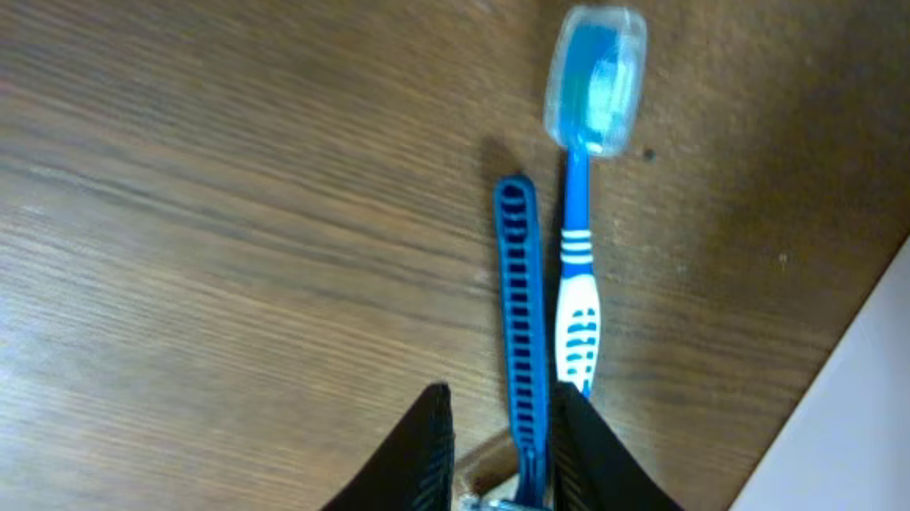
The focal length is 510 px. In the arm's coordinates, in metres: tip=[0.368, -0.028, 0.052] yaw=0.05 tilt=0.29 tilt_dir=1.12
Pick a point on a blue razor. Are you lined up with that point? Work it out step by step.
Blue razor: at (516, 298)
Where the gripper would land: (474, 298)
Error right in the picture: about 0.012 m
Error up in the picture: about 0.000 m
Picture right, in the arm's axes = (cos(yaw), sin(yaw)) = (cos(0.05), sin(0.05)) = (0.999, 0.050)
Picture up, in the arm's axes = (-sin(yaw), cos(yaw)) = (-0.050, 0.999)
Move = error right * picture right + error up * picture up = 0.012 * (0.999, 0.050) + 0.000 * (-0.050, 0.999) = (0.012, 0.001) m
New position = tip + move = (0.368, -0.028) + (0.012, 0.001) = (0.380, -0.027) m
Distance to move = sqrt(0.012^2 + 0.001^2) = 0.012 m
Lined up (within 0.02 m)? 0.012 < 0.02, so yes
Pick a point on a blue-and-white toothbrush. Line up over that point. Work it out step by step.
Blue-and-white toothbrush: at (576, 284)
Where the gripper would land: (474, 298)
Error right in the picture: about 0.029 m
Error up in the picture: about 0.006 m
Picture right, in the arm's axes = (cos(yaw), sin(yaw)) = (cos(0.05), sin(0.05)) = (0.999, 0.050)
Picture up, in the arm's axes = (-sin(yaw), cos(yaw)) = (-0.050, 0.999)
Move = error right * picture right + error up * picture up = 0.029 * (0.999, 0.050) + 0.006 * (-0.050, 0.999) = (0.029, 0.007) m
New position = tip + move = (0.368, -0.028) + (0.029, 0.007) = (0.397, -0.021) m
Distance to move = sqrt(0.029^2 + 0.007^2) = 0.030 m
Lined up to begin with (within 0.02 m)? 0.030 >= 0.02, so no
